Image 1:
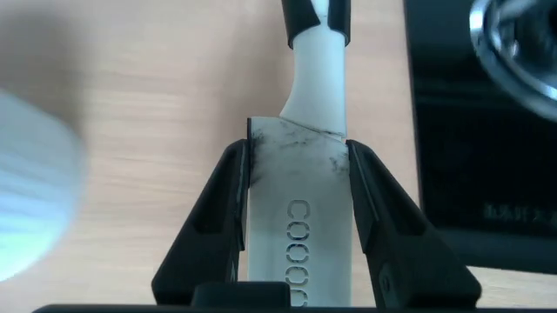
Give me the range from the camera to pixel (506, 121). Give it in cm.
28.7
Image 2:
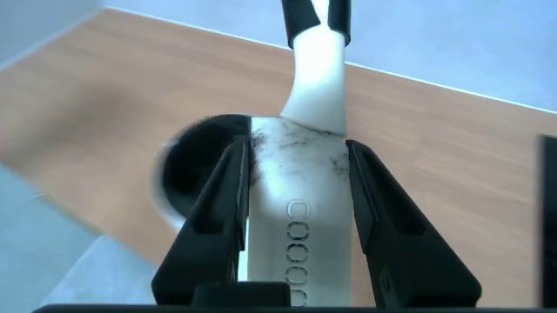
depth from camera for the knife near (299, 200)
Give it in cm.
12.2
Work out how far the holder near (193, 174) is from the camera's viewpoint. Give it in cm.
32.2
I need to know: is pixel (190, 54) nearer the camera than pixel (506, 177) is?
No
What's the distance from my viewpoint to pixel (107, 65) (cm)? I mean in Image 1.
33.2
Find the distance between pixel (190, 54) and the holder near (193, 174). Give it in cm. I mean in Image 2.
63.7
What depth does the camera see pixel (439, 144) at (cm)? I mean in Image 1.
28.7
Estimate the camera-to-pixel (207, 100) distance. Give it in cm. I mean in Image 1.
29.8
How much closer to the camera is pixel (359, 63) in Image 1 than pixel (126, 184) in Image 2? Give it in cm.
26.9
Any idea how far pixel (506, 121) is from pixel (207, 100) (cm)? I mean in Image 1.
30.7
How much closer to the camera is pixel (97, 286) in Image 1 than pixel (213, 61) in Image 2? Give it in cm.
57.1
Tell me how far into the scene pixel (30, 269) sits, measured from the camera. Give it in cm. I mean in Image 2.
105.2
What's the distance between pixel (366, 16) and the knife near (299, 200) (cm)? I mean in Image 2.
57.8
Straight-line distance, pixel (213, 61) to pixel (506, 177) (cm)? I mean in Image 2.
74.2
